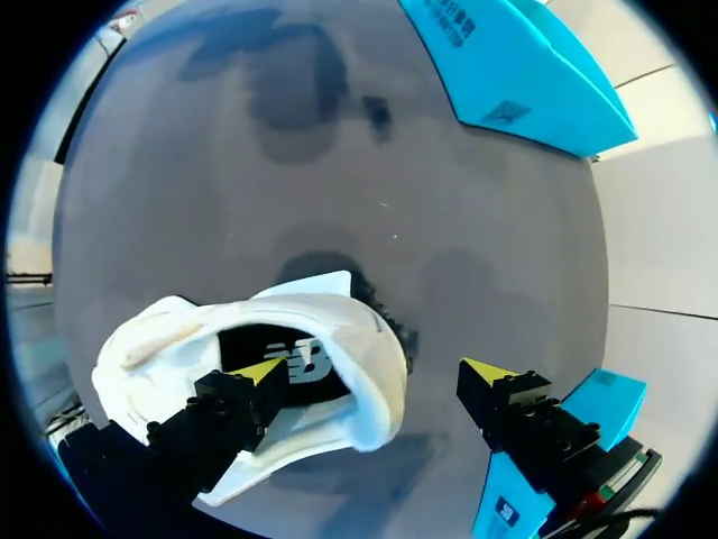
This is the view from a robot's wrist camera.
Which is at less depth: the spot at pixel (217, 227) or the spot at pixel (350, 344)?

spot at pixel (350, 344)

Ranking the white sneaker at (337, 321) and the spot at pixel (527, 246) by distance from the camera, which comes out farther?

spot at pixel (527, 246)

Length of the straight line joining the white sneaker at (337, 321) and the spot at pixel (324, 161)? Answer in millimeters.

143

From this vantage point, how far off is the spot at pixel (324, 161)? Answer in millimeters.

176

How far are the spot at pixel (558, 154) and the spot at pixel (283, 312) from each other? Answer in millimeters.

407

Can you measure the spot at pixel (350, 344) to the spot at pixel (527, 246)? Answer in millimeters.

236

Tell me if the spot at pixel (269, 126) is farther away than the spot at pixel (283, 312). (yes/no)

Yes

